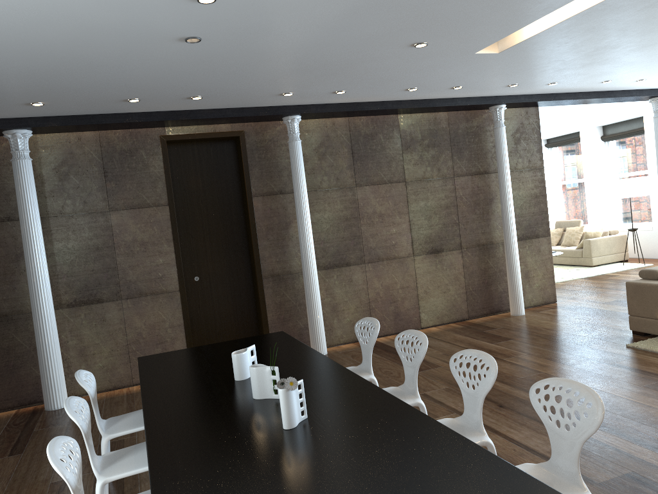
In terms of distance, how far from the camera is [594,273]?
1081 centimetres

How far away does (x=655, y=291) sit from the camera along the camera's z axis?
5.88 metres

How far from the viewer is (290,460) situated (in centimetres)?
224

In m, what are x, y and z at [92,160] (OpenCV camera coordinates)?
(-2.62, -0.96, 6.32)

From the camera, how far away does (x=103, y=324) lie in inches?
251

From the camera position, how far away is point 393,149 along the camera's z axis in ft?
24.8

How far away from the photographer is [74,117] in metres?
5.86

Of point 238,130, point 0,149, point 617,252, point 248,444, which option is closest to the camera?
point 248,444

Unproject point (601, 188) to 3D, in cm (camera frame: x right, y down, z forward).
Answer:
(625, -134, 1309)

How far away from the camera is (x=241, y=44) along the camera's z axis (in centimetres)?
420

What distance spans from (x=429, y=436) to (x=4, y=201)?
18.0 ft

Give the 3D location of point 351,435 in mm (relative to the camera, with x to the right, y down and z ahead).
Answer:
(94, 801, 2420)

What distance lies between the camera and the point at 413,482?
6.38 feet

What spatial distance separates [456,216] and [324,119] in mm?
2270

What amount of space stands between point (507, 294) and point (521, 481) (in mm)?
6610

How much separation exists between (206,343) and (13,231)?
2480mm

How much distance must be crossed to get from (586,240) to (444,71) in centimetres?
729

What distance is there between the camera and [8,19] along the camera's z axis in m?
3.27

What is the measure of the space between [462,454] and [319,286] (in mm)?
5153

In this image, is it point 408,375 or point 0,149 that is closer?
point 408,375

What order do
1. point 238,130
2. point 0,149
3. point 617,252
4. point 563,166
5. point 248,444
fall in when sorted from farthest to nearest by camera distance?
point 563,166 → point 617,252 → point 238,130 → point 0,149 → point 248,444

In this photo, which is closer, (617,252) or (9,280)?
(9,280)
